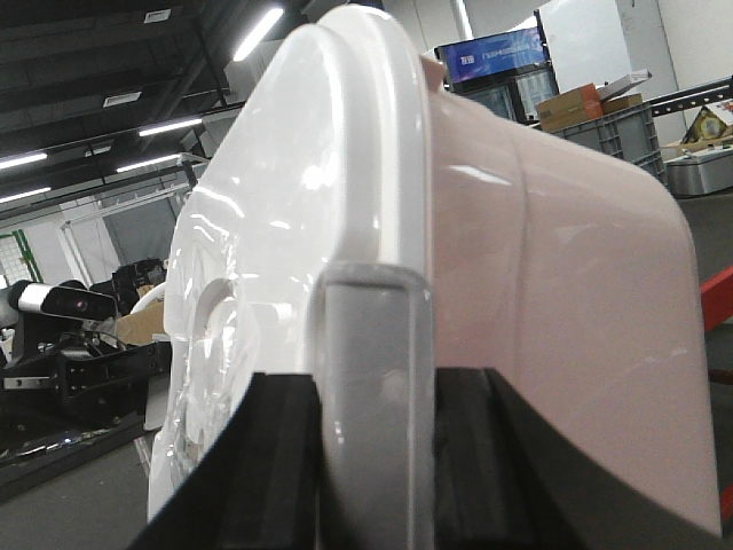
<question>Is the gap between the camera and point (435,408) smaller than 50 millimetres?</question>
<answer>No</answer>
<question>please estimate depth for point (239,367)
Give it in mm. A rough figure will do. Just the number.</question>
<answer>172</answer>
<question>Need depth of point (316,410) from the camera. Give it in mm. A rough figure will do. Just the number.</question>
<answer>95</answer>
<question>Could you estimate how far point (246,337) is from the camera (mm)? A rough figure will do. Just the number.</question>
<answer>164</answer>
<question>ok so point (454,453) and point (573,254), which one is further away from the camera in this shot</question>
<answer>point (573,254)</answer>
